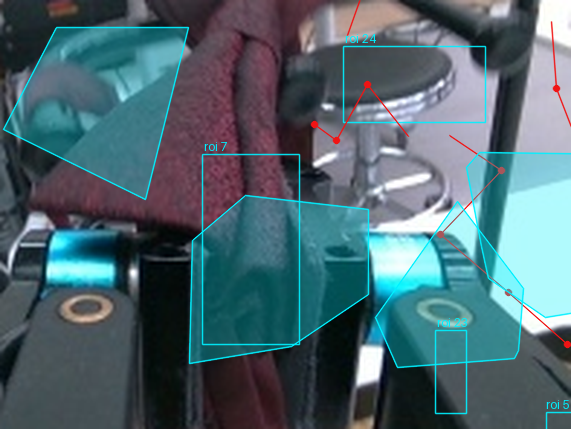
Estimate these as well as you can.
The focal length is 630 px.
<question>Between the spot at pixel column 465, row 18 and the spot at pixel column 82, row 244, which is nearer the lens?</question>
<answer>spot at pixel column 82, row 244</answer>
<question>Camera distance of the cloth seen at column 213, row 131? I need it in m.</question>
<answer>0.090</answer>
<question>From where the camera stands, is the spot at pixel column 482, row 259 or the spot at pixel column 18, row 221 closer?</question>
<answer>spot at pixel column 482, row 259</answer>
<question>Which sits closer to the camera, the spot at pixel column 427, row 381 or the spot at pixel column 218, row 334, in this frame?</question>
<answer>spot at pixel column 427, row 381</answer>
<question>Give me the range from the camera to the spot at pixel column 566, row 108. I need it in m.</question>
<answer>1.929</answer>
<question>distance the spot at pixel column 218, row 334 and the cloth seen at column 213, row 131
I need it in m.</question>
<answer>0.030</answer>
